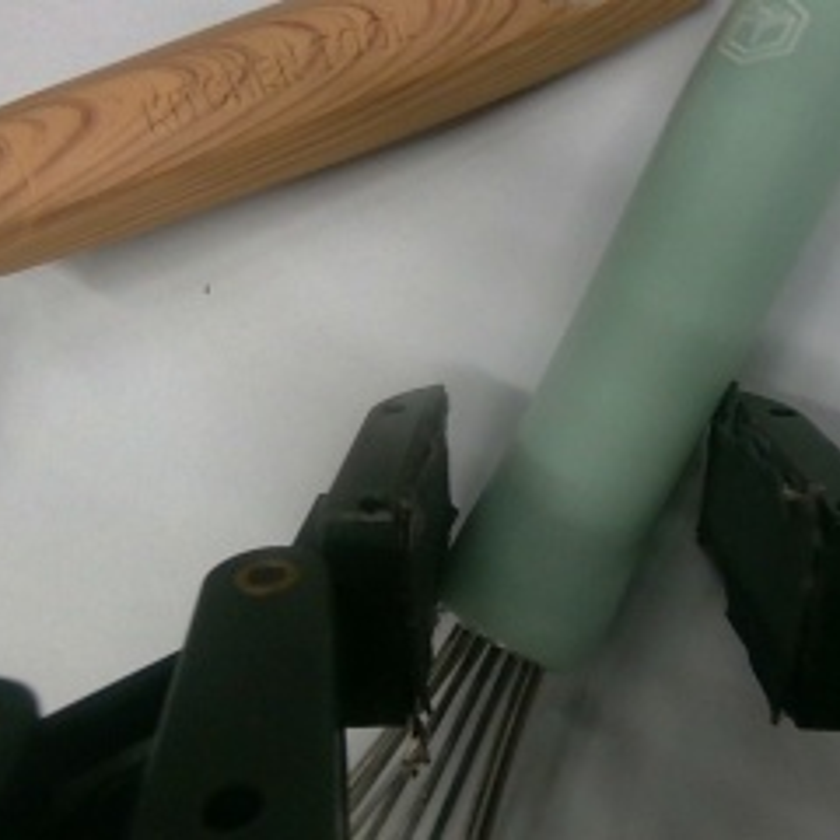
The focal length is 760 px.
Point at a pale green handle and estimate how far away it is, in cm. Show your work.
Pixel: (775, 106)
Endpoints: (599, 268), (749, 344)
Span in the image = √((749 - 599)² + (344 - 268)²) = 168 px
Actual span ≈ 2.3 cm
Depth = focal length × actual span / span in the image = 760 × 2.3 / 168 = 10.4 cm
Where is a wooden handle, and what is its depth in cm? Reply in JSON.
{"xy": [316, 78], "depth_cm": 10.6}
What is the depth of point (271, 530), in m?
0.119
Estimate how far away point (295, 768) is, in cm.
4.9
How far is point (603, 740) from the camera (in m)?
0.108
